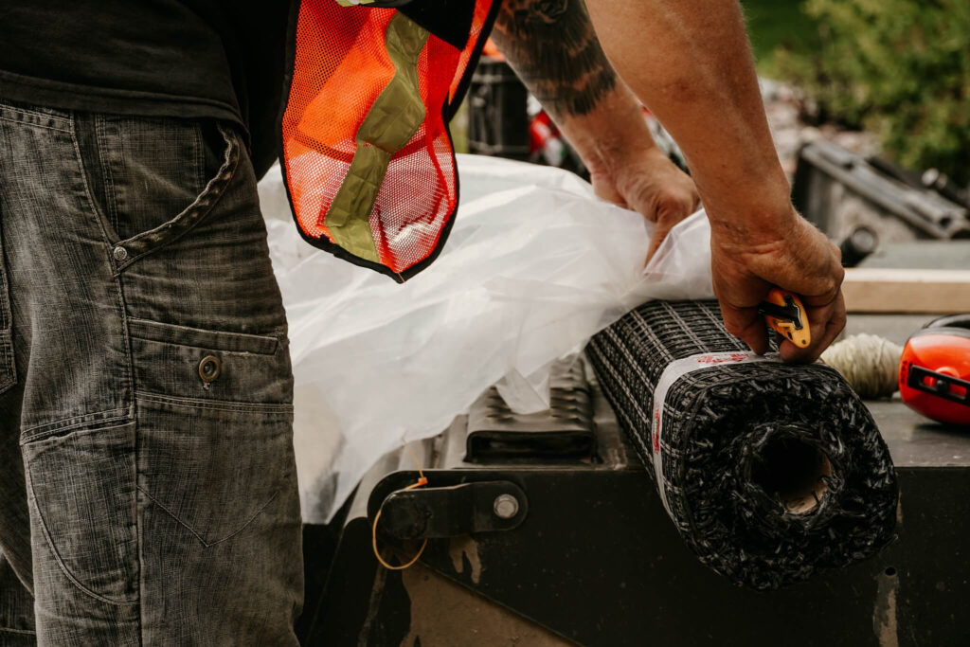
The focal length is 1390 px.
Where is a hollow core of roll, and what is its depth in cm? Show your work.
Pixel: (793, 474)
Edge pixels: (763, 447), (820, 499)
Size in the image = √((820 − 763)² + (499 − 447)²) = 77 px
Actual size ≈ 7.6 cm
Distance = focal length × actual size / size in the image = 1390 × 7.6 / 77 = 137.2 cm
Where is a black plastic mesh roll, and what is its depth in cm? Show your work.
Pixel: (750, 447)
Edge pixels: (613, 325), (870, 555)
Size in the image = √((870 − 613)² + (555 − 325)²) = 345 px
Actual size ≈ 32.0 cm
Distance = focal length × actual size / size in the image = 1390 × 32.0 / 345 = 128.9 cm
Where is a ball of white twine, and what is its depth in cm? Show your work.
Pixel: (866, 364)
Edge pixels: (829, 348), (896, 377)
Size in the image = √((896 − 829)² + (377 − 348)²) = 73 px
Actual size ≈ 9.1 cm
Distance = focal length × actual size / size in the image = 1390 × 9.1 / 73 = 173.3 cm
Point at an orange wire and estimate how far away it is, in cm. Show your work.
Pixel: (377, 518)
Edge pixels: (388, 569), (413, 450)
Size in the image = √((413 − 388)² + (569 − 450)²) = 122 px
Actual size ≈ 12.7 cm
Distance = focal length × actual size / size in the image = 1390 × 12.7 / 122 = 144.7 cm
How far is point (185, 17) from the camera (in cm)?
125.1
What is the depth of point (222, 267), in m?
1.285
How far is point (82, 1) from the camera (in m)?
1.218
